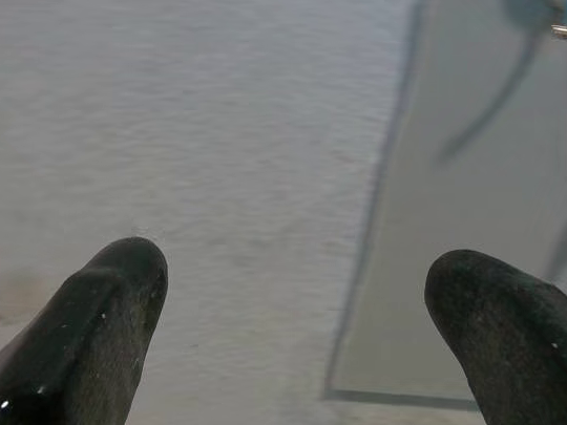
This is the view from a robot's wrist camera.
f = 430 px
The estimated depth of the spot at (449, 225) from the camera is 182 millimetres.
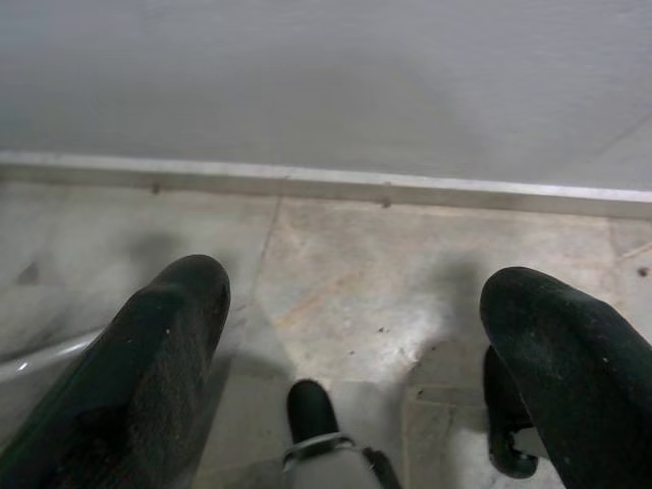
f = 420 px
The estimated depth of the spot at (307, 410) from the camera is 615 millimetres.
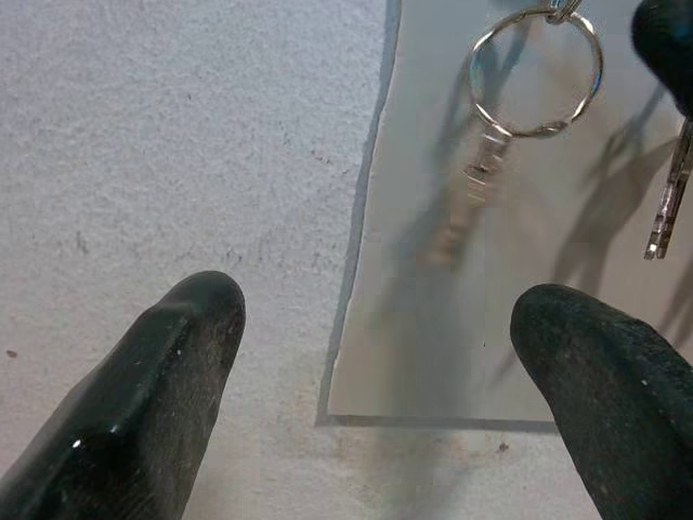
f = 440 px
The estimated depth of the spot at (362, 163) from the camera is 160 millimetres.
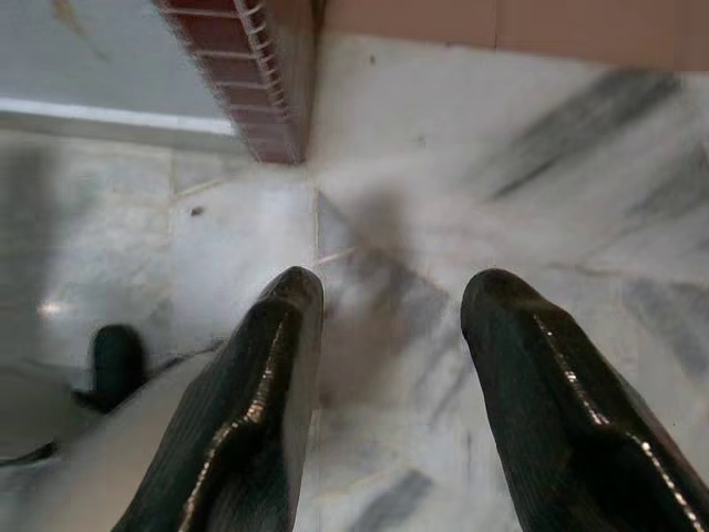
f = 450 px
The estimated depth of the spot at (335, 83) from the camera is 672 millimetres.
